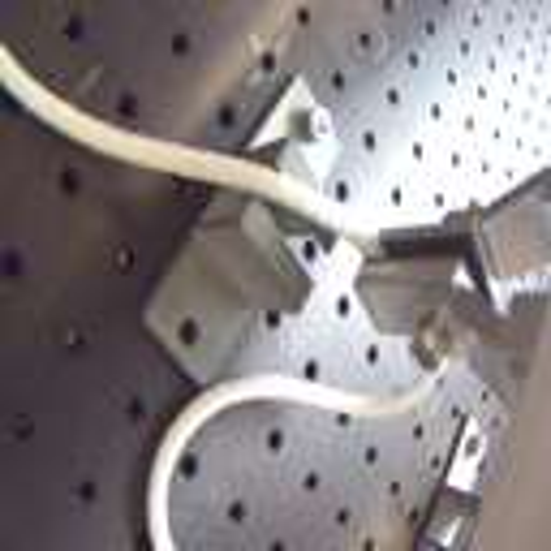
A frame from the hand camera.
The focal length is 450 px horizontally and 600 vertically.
Input: Estimate the camera's range to the metal bracket at pixel (x=238, y=273). Use inches.
Output: It's roughly 5.5 inches from the lens.
Input: Estimate the camera's range to point (x=355, y=419). Use inches.
Output: It's roughly 7.5 inches from the lens.
Input: Estimate the camera's range to point (x=488, y=419). Use inches.
Output: It's roughly 10.5 inches from the lens.
Input: Estimate the camera's range to point (x=475, y=96). Use inches.
Output: It's roughly 9.8 inches from the lens.
